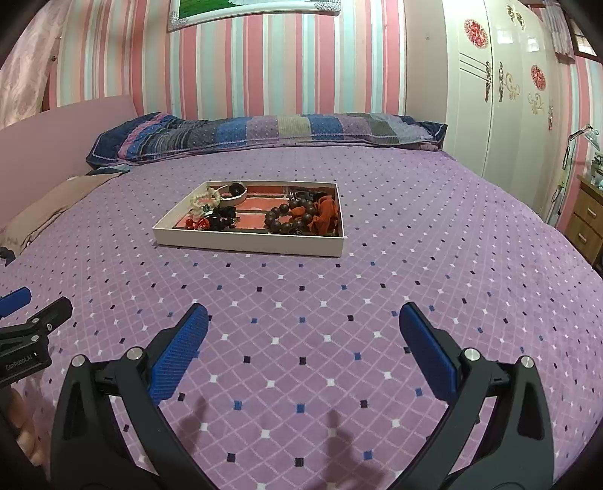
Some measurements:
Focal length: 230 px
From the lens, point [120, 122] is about 122 cm away.
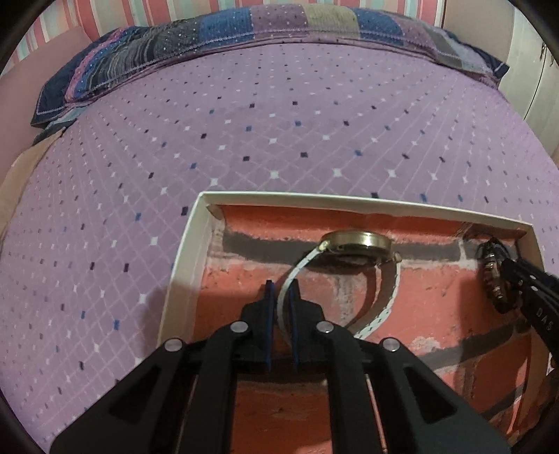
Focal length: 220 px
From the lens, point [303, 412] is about 9 cm away.
